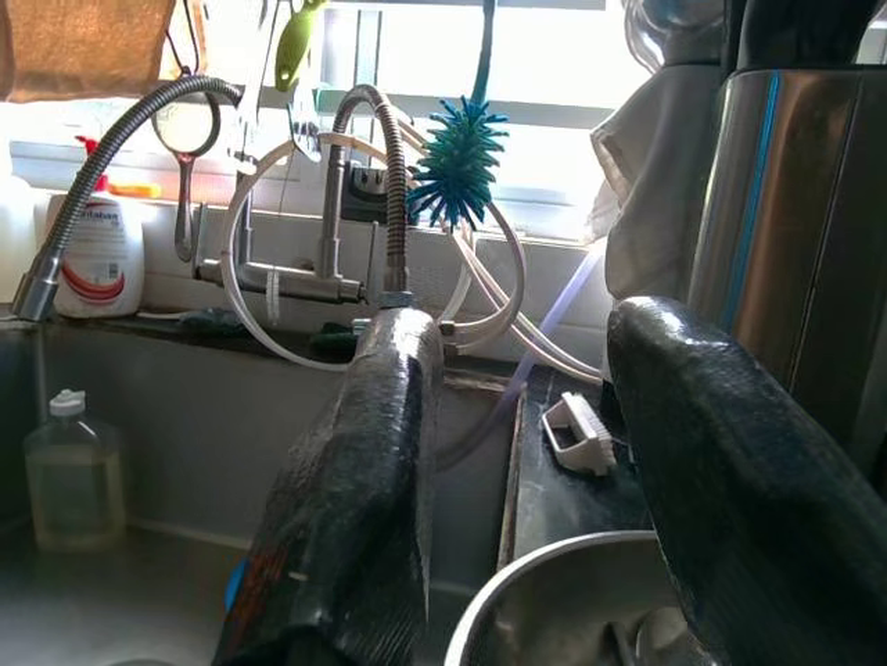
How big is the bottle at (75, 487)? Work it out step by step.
True size ≈ 16.5 cm
Endpoints: (65, 390), (82, 550)
Size in pixels = √((82 - 65)² + (550 - 390)²) = 161 px
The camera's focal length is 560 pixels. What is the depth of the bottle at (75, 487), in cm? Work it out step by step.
Depth = focal length · true size / size in pixels = 560 · 16.5 / 161 = 57.4 cm
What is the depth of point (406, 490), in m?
0.057
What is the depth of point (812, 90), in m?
0.262
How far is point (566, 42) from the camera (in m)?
0.557
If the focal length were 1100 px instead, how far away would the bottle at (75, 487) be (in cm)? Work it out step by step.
Depth = focal length · true size / size in pixels = 1100 · 16.5 / 161 = 112.7 cm
